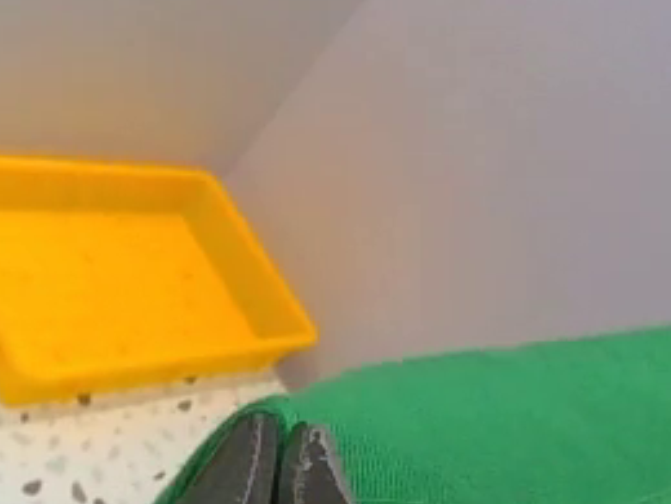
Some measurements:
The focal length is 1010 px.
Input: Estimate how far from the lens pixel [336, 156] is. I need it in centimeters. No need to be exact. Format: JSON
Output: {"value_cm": 111}
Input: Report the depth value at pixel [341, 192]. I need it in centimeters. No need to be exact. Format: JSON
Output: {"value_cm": 111}
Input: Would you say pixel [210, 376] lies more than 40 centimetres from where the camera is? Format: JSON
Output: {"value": true}
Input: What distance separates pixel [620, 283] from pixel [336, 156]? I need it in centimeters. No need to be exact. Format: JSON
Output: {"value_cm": 35}
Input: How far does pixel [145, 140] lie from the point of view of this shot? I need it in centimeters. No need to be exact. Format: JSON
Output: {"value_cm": 107}
